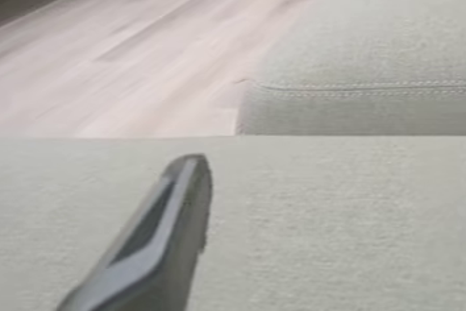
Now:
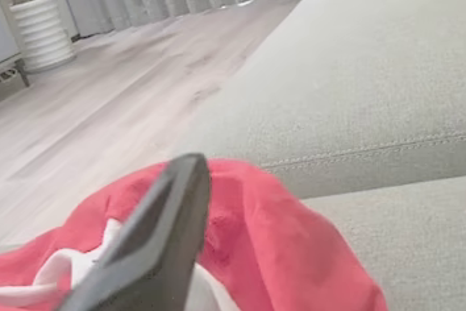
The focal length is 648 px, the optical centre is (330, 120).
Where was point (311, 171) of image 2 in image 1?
[434, 100]
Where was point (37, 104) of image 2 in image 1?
out of view
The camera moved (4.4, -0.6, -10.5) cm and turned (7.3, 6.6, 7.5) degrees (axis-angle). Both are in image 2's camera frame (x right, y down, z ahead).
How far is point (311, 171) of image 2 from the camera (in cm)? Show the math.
Same point in image 1: (434, 100)
Lens distortion: small
With the camera's turn undone = (434, 100) rotated by (-7.3, -6.6, -7.5) degrees = (361, 174)
Disparity in x = 361 − 311 = 50 px
Pixels from centre = 361 − 330 = 31 px
Depth = (focal length × move right − pixels from centre × move ahead) / disparity = (648 × 4.4 − 31 × (-10.5)) / 50 = (2851.2 − (-325.5)) / 50 = 3176.7 / 50 = 63.5 cm
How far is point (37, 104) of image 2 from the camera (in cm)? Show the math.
Same point in image 1: out of view, so can't triangulate
Depth by eye ≈ 273.5 cm
